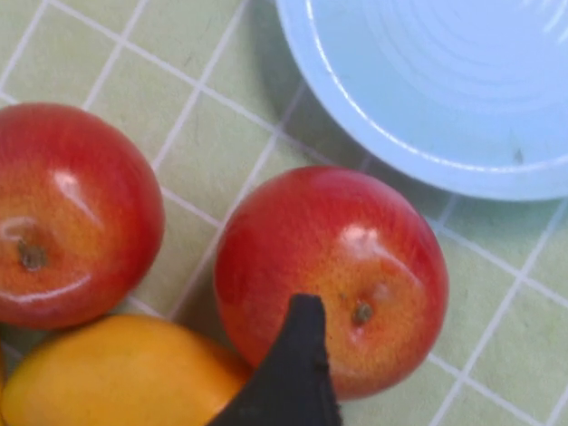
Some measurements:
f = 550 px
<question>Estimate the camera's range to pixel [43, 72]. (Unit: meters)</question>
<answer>0.246 meters.</answer>
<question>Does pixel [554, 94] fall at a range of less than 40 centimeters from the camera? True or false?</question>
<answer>True.</answer>
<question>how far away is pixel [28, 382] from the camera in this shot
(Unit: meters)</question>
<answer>0.194 meters.</answer>
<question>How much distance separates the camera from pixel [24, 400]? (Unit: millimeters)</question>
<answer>192 millimeters.</answer>
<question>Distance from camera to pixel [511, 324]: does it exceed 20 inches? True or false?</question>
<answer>False.</answer>
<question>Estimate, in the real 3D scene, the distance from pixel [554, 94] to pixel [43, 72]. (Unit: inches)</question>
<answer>8.6 inches.</answer>
